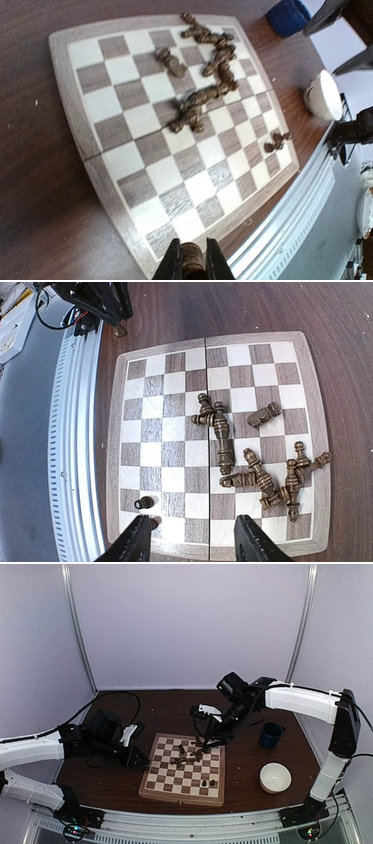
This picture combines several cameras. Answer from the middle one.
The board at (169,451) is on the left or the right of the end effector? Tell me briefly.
Aligning the TCP with the board at (169,451) requires a shift to the left.
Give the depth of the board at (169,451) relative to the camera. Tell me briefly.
From the lens, the board at (169,451) is about 235 mm away.
